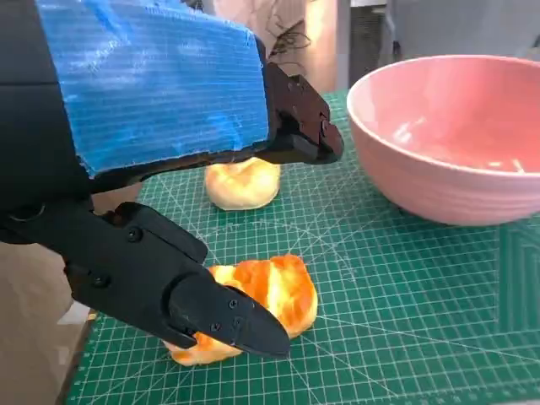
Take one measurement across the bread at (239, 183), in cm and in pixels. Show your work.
Physical size ≈ 7.3 cm
Opposite edges: (205, 183), (278, 183)
Size in the image = 278 - 205 = 73 px
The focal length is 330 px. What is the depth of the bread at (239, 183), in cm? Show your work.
Distance = focal length × physical size / size in the image = 330 × 7.3 / 73 = 33.0 cm
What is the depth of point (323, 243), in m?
0.293
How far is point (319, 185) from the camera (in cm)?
35.1
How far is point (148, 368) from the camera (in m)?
0.229
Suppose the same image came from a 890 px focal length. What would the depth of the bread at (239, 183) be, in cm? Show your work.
Distance = focal length × physical size / size in the image = 890 × 7.3 / 73 = 89.0 cm
